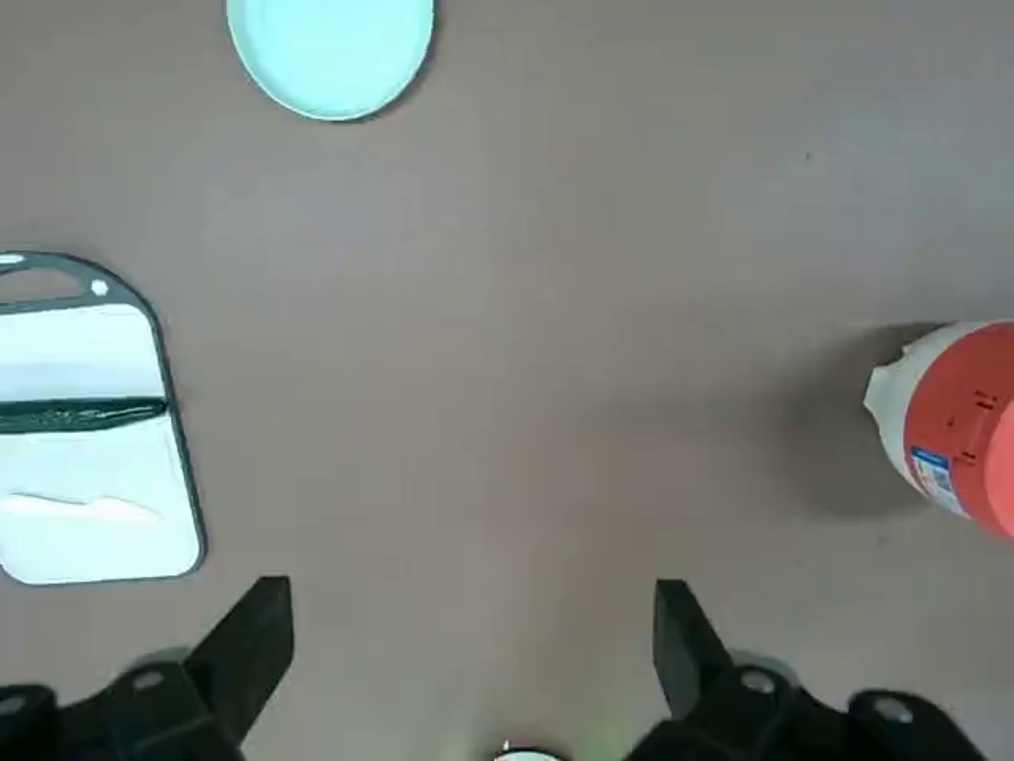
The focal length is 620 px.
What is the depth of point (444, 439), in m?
0.64
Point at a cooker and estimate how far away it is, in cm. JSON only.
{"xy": [960, 443], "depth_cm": 45.9}
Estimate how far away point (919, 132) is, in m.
0.56
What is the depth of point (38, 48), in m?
0.58
